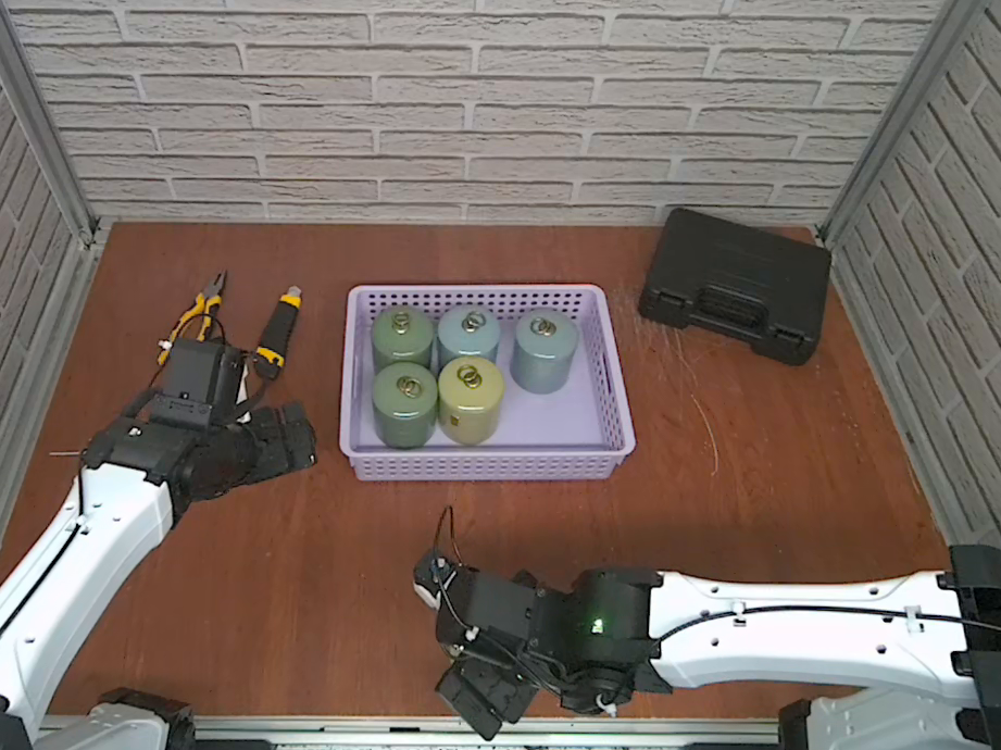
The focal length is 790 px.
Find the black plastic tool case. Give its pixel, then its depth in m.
(768, 288), 1.086 m
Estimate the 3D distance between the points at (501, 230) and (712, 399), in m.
0.404
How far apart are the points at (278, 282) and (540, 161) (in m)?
0.428
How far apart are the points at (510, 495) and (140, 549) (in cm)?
50.9
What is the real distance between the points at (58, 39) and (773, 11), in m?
0.914
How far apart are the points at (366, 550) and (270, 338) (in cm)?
33.0
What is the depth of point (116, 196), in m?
1.233
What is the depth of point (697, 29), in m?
1.012
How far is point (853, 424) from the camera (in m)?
1.015
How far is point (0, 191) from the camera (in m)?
1.031
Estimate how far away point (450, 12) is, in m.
0.992
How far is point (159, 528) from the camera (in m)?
0.557
